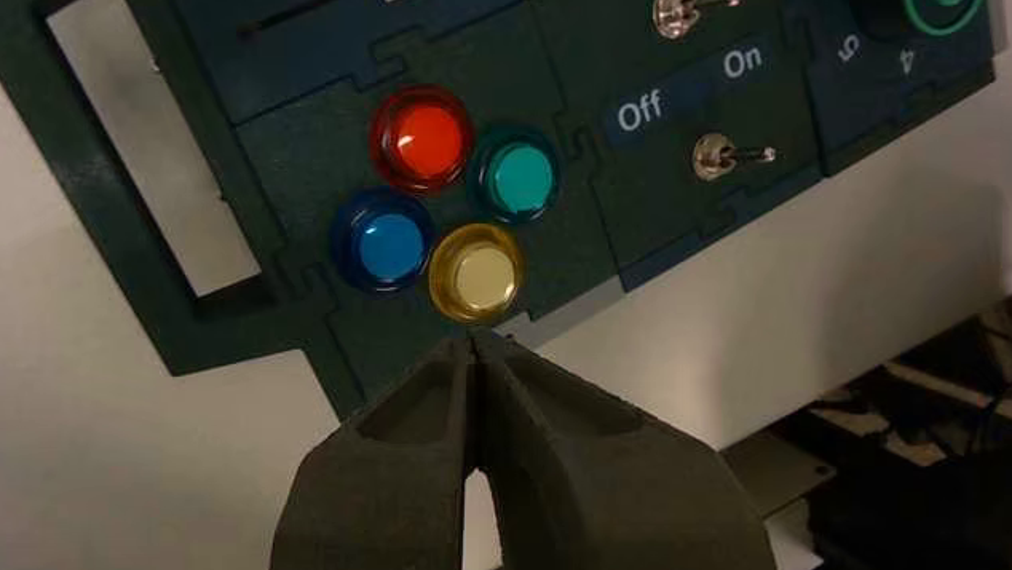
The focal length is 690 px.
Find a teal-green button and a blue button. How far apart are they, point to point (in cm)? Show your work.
Teal-green button: pixel (519, 168), depth: about 21.3 cm
Blue button: pixel (391, 237), depth: about 20.3 cm
Offset across the image: about 4.4 cm
Depth offset = 21.3 - 20.3 = 1.0 cm
Straight-line distance = sqrt(offset across the image^2 + depth offset^2) = sqrt(4.4^2 + 1.0^2) = 4.5 cm
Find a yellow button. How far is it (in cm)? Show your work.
Position in the image: (476, 259)
Opposite edges: (430, 273), (522, 273)
Span in the image = 522 - 430 = 92 px
True span: about 2.9 cm
Depth = focal length * true span / span in the image = 690 * 2.9 / 92 = 21.8 cm
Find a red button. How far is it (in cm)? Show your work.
Position in the image: (420, 128)
Opposite edges: (421, 87), (421, 192)
Span in the image = 192 - 87 = 105 px
True span: about 3.1 cm
Depth = focal length * true span / span in the image = 690 * 3.1 / 105 = 20.4 cm
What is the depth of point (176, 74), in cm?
18.2
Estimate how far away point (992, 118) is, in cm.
41.9
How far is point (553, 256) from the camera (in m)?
0.233
